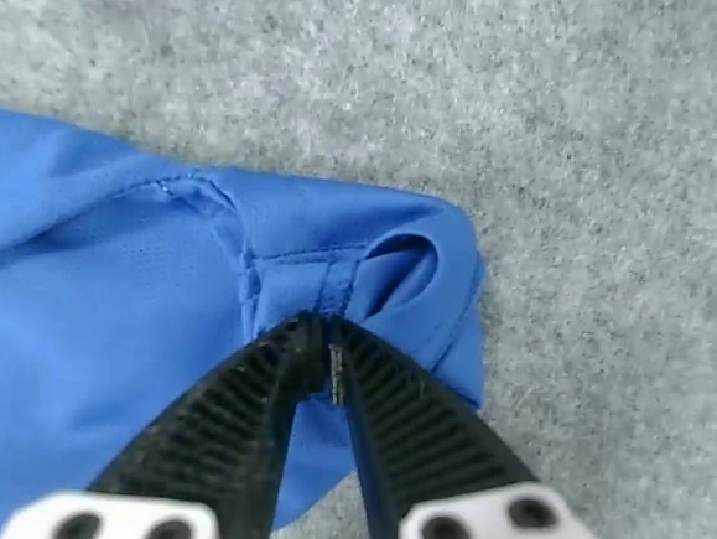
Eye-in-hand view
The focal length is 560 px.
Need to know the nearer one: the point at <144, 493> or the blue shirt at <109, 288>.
the point at <144, 493>
